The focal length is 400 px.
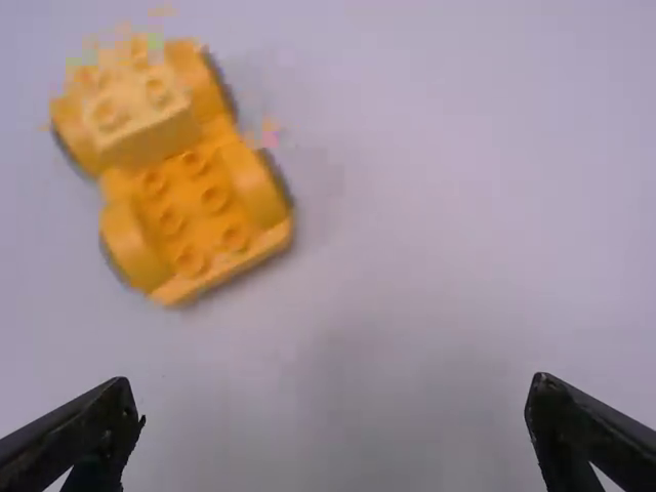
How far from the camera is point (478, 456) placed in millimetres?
132

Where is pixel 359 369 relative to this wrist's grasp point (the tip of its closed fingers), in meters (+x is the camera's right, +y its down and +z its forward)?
(0.010, 0.006, 0.045)

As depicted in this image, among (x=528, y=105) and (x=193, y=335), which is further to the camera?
(x=528, y=105)

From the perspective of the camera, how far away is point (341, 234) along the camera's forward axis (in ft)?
0.50

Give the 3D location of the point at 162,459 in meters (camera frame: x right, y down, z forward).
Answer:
(-0.055, 0.069, 0.132)

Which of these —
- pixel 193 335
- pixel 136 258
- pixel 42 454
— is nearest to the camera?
pixel 42 454

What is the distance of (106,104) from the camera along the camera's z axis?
124 mm

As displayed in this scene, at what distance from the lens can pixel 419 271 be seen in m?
0.15

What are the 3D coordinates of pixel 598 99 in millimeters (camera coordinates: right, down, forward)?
(114, -64, 169)

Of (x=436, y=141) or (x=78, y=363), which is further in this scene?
(x=436, y=141)

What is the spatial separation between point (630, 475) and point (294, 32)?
18.8 cm

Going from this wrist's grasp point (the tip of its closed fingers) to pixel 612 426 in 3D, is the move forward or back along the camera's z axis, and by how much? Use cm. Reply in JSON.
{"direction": "back", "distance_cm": 2.8}

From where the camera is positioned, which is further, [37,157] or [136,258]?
[37,157]

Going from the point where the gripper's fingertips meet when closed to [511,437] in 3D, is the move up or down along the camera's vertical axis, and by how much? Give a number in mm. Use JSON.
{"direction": "down", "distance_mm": 28}

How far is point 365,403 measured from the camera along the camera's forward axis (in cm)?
13.7

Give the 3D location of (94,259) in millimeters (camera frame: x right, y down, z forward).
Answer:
(-89, 3, 151)

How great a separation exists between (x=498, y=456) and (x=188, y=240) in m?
0.12

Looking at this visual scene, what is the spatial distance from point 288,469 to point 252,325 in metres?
0.05

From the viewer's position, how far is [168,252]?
0.424 feet

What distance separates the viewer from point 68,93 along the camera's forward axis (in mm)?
129

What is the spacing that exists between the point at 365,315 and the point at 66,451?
0.315 ft

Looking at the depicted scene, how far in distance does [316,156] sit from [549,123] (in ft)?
0.32

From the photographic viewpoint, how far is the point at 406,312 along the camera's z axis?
0.476ft

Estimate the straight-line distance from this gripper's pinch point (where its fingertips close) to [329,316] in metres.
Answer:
0.05

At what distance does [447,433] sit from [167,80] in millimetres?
147

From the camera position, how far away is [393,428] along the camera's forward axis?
0.14 metres

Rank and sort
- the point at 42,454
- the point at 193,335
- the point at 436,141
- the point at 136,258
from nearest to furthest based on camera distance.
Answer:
1. the point at 42,454
2. the point at 136,258
3. the point at 193,335
4. the point at 436,141
